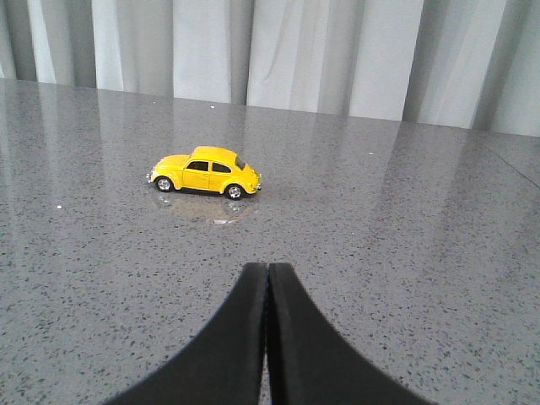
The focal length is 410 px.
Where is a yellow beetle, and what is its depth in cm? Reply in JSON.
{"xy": [214, 168], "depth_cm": 39.9}
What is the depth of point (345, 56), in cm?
70.2
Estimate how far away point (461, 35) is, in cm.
65.9
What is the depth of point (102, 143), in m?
0.50
